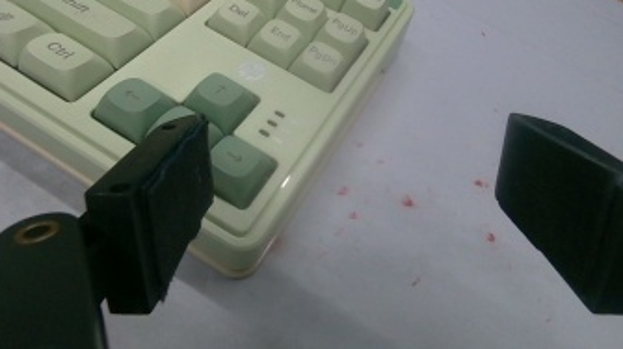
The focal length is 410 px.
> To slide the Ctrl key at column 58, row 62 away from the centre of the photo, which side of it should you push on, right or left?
Right.
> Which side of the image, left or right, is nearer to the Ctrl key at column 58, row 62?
Left.
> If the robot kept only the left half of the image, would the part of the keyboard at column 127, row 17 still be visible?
Yes.
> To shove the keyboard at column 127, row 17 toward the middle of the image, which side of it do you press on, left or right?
Left.
